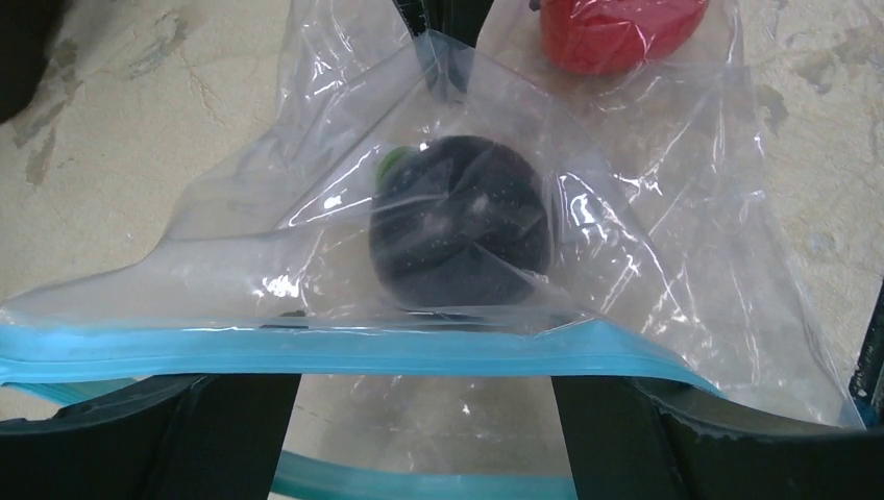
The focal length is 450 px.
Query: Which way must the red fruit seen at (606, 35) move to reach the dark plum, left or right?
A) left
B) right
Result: A
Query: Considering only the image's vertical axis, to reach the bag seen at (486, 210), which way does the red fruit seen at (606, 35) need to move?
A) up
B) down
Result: B
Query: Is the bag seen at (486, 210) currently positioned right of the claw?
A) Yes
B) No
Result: A
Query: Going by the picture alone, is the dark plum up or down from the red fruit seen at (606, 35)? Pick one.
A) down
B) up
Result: A
